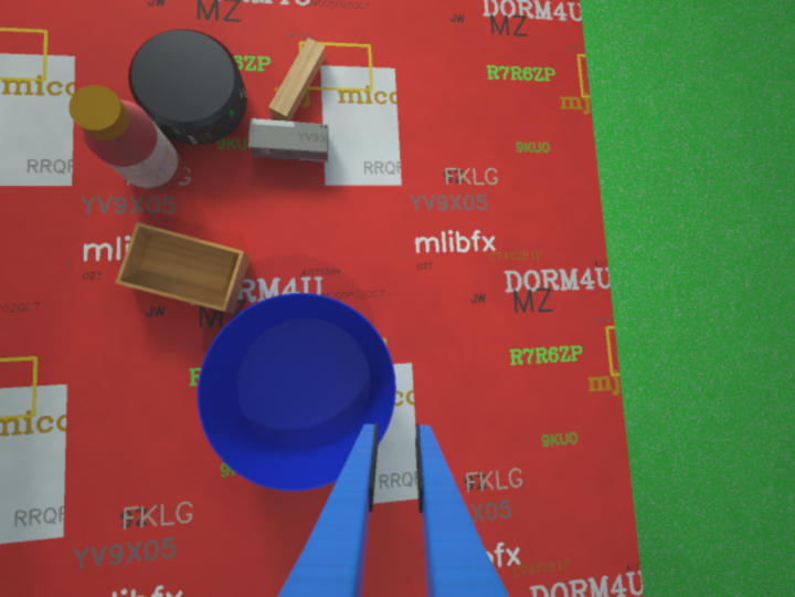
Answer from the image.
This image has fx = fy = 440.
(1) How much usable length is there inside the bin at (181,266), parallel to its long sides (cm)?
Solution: 7.7
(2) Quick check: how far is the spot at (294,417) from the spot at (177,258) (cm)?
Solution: 16.3
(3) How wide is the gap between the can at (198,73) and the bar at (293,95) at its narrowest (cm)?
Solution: 2.1
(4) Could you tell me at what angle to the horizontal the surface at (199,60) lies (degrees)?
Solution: 0
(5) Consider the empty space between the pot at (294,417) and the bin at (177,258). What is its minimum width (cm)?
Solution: 2.0
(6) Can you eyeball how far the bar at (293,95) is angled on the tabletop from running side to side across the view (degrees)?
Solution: 65
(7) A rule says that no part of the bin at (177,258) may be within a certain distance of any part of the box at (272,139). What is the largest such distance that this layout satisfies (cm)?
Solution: 8.6
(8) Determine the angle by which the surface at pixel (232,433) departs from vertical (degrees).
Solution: 15
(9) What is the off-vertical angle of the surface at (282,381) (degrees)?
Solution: 90
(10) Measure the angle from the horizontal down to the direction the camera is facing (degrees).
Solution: 80
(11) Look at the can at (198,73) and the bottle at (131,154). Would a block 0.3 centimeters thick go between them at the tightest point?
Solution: yes
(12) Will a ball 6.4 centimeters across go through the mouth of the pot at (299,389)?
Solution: yes
